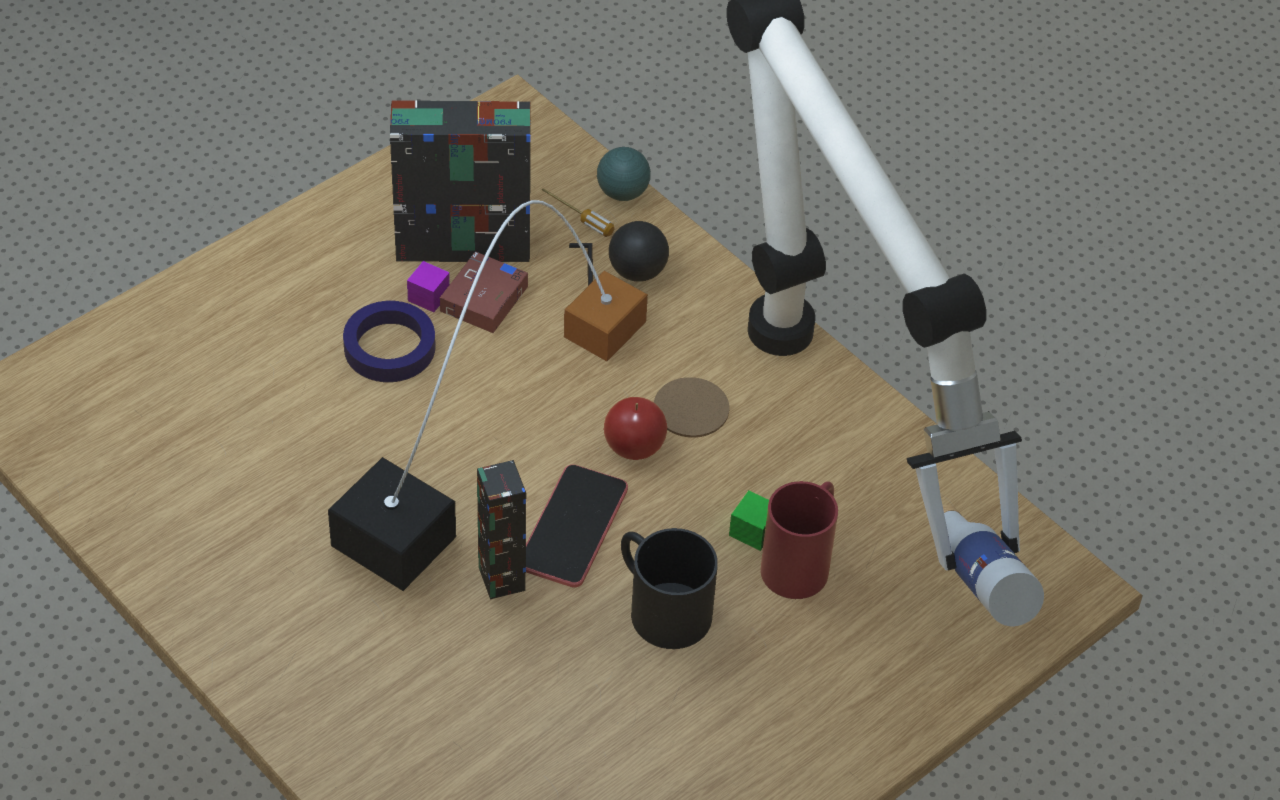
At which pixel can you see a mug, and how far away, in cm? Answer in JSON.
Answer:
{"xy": [671, 586], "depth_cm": 284.5}

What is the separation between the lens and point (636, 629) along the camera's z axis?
2807 mm

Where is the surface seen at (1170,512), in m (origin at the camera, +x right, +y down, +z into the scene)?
(0.793, 0.168, 3.902)

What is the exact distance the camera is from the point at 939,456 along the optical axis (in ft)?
8.951

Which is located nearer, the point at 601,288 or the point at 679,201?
the point at 601,288

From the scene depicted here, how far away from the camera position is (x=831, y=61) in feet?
14.830

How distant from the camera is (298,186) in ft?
14.027

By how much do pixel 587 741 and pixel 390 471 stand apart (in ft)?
1.239

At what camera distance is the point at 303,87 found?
442.8 centimetres

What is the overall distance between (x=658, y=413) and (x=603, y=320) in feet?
0.515

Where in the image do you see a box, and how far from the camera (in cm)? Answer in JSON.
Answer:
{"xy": [501, 529], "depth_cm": 274.0}

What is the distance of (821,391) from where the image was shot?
3.040 metres

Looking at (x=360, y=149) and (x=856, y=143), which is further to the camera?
(x=360, y=149)

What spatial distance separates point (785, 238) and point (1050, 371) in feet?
4.005

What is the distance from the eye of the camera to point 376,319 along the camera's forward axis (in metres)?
3.071

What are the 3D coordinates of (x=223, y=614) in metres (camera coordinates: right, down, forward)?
(-0.448, 0.230, 2.803)

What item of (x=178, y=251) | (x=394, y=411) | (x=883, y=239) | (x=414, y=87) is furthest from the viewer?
(x=414, y=87)

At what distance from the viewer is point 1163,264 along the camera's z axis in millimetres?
4234

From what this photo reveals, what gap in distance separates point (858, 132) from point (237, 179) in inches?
69.48
